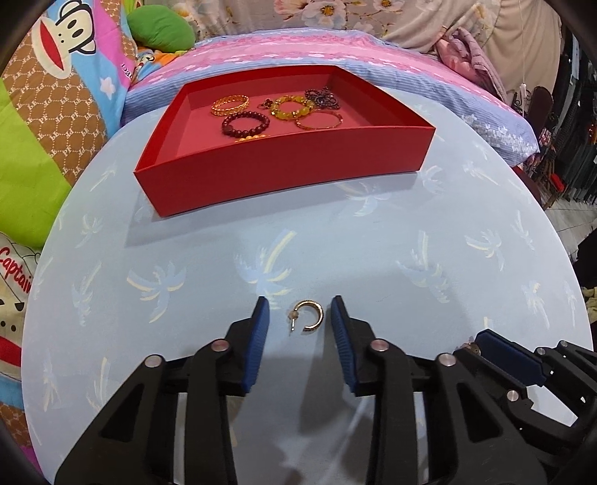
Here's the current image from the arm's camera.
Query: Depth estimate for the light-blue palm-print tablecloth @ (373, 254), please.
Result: Roughly 14.6 centimetres from the viewpoint.
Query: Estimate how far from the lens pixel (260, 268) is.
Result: It's about 14.1 centimetres away.
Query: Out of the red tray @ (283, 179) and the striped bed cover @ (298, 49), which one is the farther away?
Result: The more distant is the striped bed cover.
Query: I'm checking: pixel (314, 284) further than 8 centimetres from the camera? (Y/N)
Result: Y
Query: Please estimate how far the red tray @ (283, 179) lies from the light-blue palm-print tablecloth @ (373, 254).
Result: Somewhere around 8.4 centimetres.
